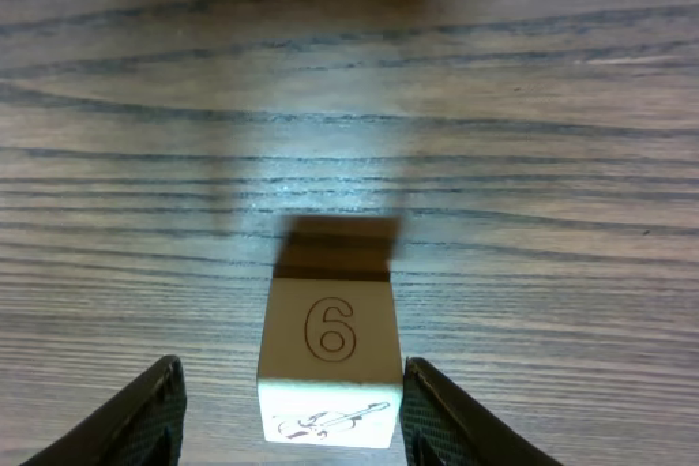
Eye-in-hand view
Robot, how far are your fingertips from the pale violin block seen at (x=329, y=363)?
10 millimeters.

